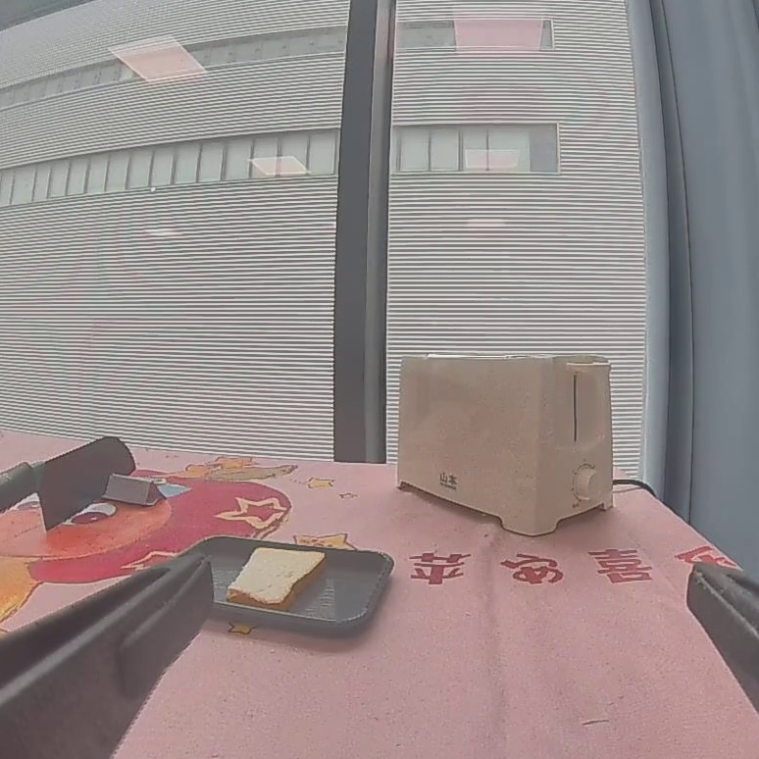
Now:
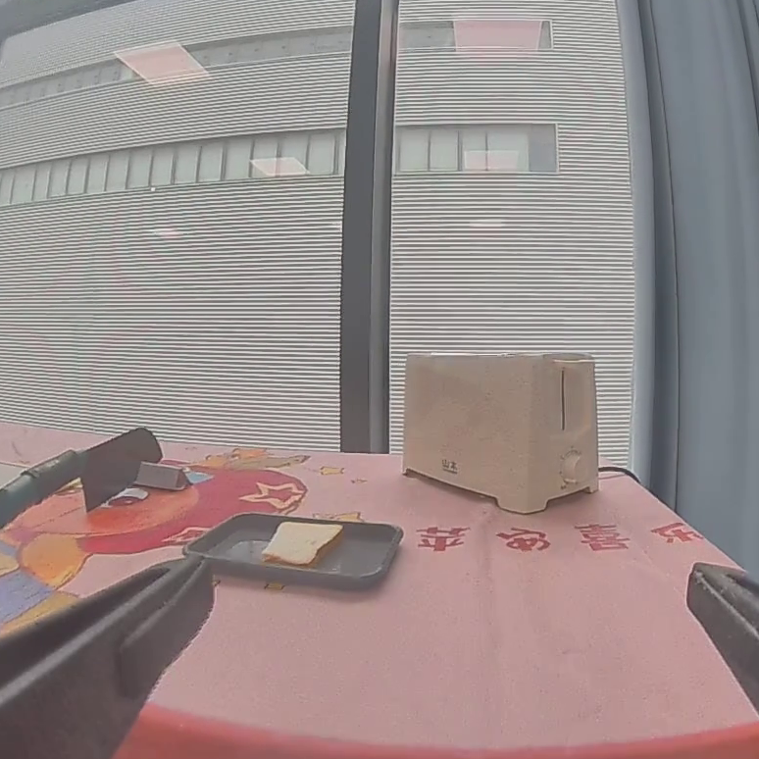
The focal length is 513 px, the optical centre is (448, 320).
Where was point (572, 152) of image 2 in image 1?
[575, 152]
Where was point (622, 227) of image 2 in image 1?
[630, 226]
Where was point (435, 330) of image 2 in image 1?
[435, 335]
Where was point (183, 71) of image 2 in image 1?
[182, 70]
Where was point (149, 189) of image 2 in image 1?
[149, 189]
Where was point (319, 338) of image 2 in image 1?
[314, 343]
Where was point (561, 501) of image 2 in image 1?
[573, 521]
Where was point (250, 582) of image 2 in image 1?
[213, 625]
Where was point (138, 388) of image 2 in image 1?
[130, 390]
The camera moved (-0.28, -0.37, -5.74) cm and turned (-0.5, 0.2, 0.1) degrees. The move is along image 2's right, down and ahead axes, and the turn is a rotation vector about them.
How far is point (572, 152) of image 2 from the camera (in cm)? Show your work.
Same point in image 1: (575, 152)
Lens distortion: too large to triangulate
Depth by eye ~ 110.6 cm
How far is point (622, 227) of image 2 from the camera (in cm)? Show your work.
Same point in image 1: (630, 226)
Lens distortion: small
Corrected for the turn = (630, 226) rotated by (0.5, -0.2, -0.1) degrees = (628, 221)
Disparity in x = 628 - 622 = 6 px, too small to triangulate
Depth by eye ~ 108.8 cm
